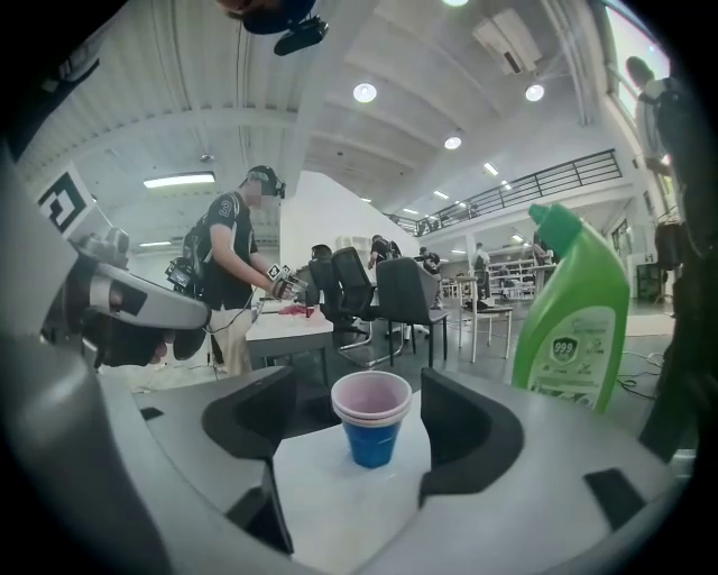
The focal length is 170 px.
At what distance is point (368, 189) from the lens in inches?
284.95

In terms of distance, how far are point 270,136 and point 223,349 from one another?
7.832ft

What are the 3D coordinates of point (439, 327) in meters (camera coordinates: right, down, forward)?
(1.179, 0.627, 2.252)

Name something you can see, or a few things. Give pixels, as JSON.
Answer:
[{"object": "green bottle", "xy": [572, 308]}]

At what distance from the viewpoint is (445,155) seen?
4.765 meters

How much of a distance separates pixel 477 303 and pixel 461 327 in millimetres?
425

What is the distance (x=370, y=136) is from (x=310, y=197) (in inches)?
134.76

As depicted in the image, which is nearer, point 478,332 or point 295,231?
point 478,332

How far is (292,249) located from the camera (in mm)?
2993

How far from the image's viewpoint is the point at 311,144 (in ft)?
14.698

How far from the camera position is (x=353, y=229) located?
12.804 ft

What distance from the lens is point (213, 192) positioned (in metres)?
2.437

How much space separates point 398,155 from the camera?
5348 millimetres

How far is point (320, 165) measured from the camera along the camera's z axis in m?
5.583

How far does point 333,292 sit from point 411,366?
1.059m

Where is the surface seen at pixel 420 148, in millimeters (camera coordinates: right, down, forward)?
(2274, -4904, 4945)

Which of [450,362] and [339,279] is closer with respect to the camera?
[450,362]
